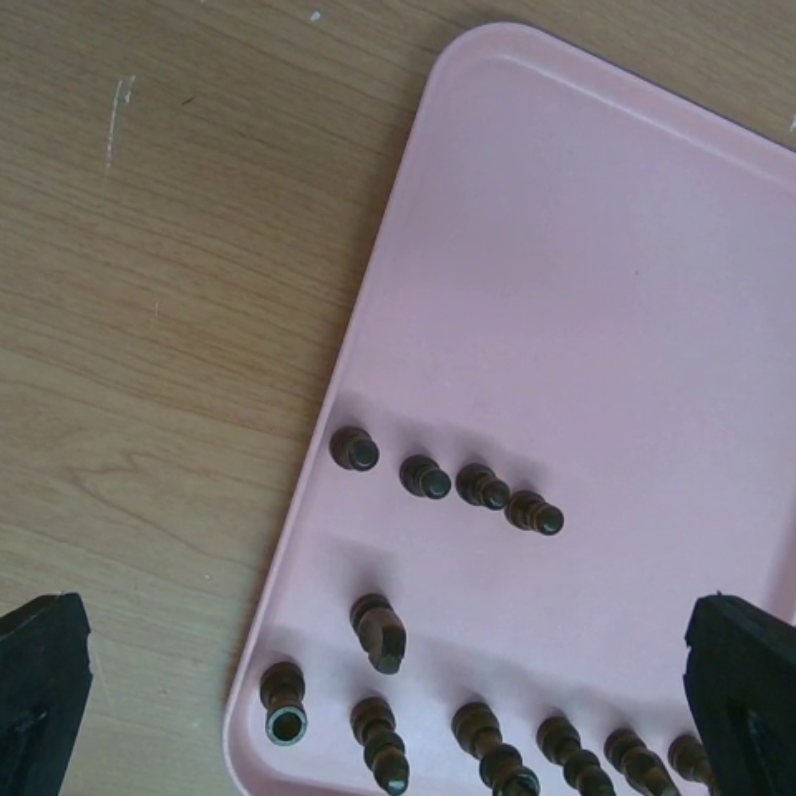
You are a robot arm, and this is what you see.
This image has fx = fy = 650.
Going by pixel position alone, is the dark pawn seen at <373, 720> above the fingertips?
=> no
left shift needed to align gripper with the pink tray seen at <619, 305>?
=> no
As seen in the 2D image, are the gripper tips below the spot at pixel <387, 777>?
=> no
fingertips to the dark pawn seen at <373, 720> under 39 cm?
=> yes
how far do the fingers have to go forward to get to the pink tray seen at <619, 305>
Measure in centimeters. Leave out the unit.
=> 18.7
